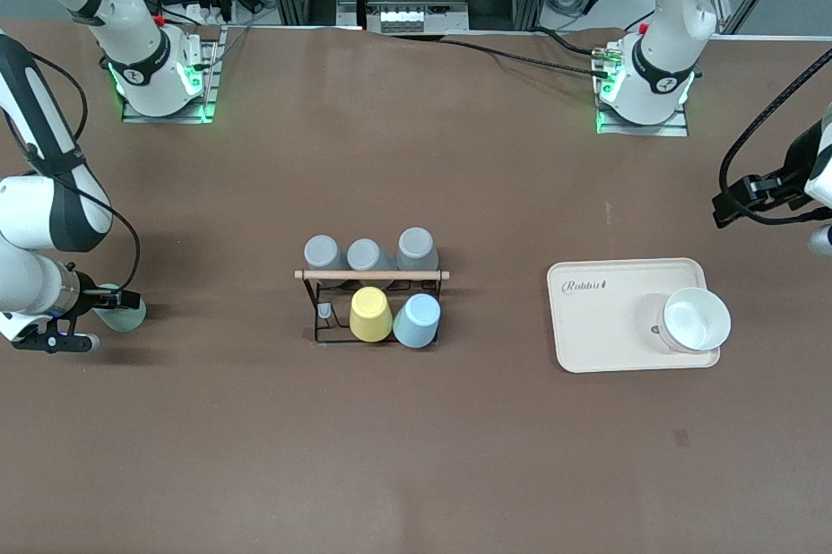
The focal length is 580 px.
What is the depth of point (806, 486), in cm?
102.1
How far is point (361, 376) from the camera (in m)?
1.086
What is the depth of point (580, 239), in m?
1.173
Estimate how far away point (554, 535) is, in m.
0.994
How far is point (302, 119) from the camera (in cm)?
126.8
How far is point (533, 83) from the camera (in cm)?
129.6
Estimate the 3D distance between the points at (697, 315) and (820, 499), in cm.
37.1
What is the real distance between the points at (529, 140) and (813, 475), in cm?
82.7
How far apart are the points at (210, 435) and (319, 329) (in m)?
0.274
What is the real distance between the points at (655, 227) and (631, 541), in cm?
60.5
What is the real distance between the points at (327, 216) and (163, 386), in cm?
45.7
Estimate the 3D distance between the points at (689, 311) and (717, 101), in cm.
52.0
